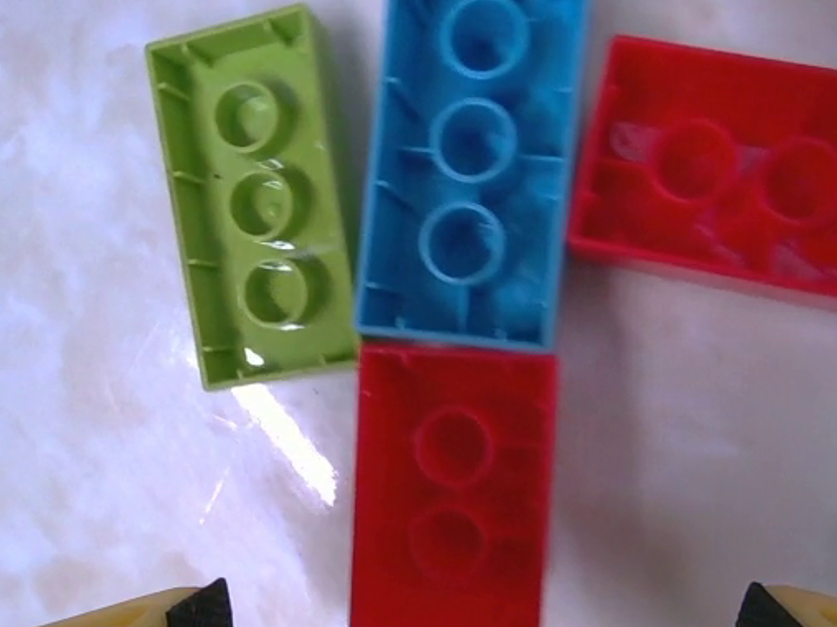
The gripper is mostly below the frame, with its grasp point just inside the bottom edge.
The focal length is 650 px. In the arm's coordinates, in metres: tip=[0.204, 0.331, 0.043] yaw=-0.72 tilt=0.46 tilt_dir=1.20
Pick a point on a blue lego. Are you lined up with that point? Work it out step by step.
Blue lego: pixel (482, 63)
Going straight down, the gripper lands at: (493, 590)
Gap right in the picture ≈ -0.002 m
Gap up in the picture ≈ 0.087 m
Picture right, in the arm's axes = (cos(yaw), sin(yaw)) = (cos(-0.72), sin(-0.72)) = (0.752, -0.659)
Picture up, in the arm's axes = (-sin(yaw), cos(yaw)) = (0.659, 0.752)
Move = gap right · picture right + gap up · picture up = -0.002 · (0.752, -0.659) + 0.087 · (0.659, 0.752) = (0.056, 0.067) m
Target = tip + move = (0.204, 0.331) + (0.056, 0.067) = (0.260, 0.398) m
Distance to move = √(0.056² + 0.067²) = 0.087 m
Lined up (within 0.02 m)? 0.087 ≥ 0.02, so no
